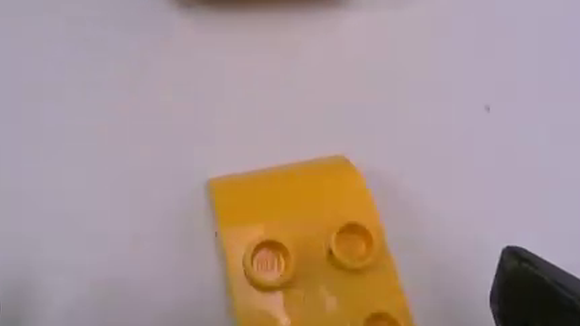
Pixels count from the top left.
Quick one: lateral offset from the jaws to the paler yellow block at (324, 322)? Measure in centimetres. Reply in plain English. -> Should be 1.5 centimetres to the right.
